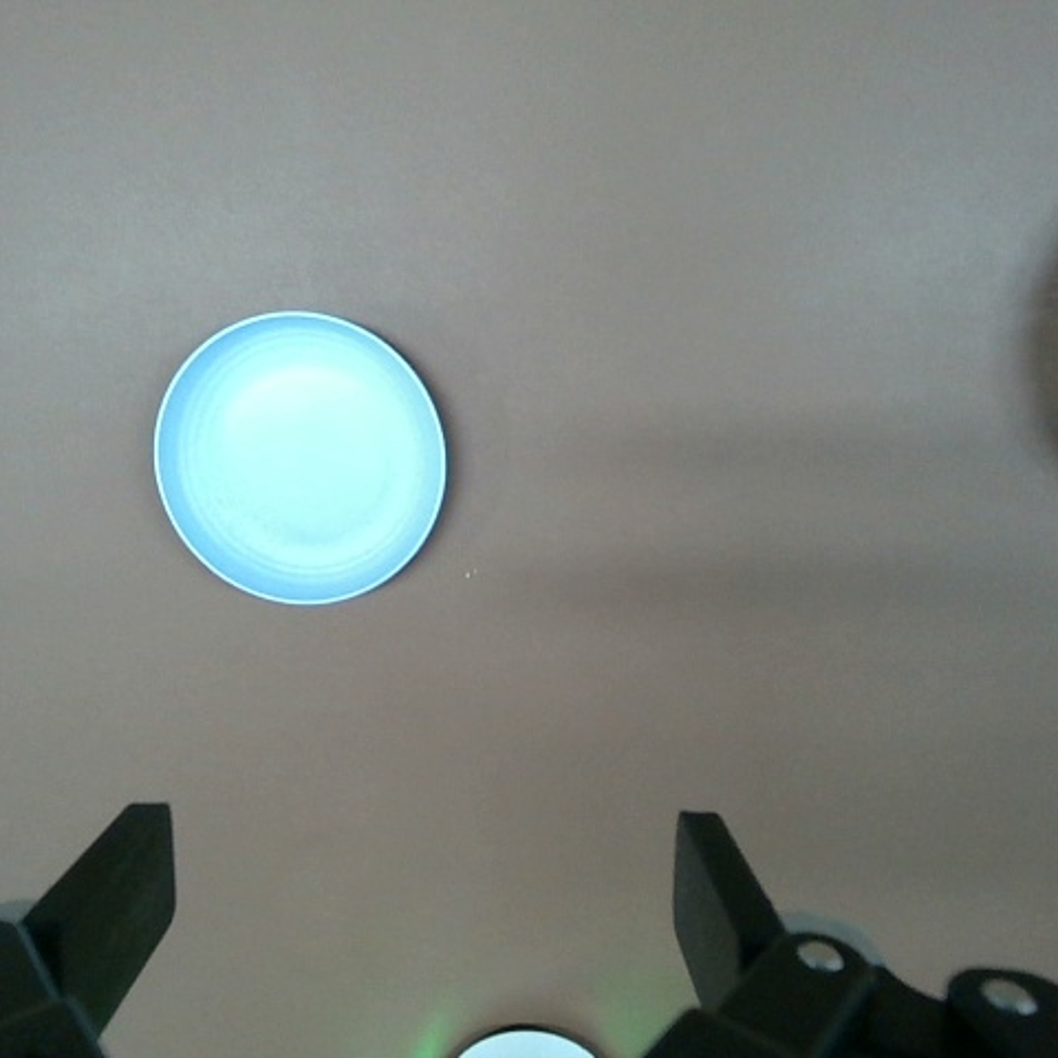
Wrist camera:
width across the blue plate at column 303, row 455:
20 centimetres.
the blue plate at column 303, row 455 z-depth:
59 centimetres.
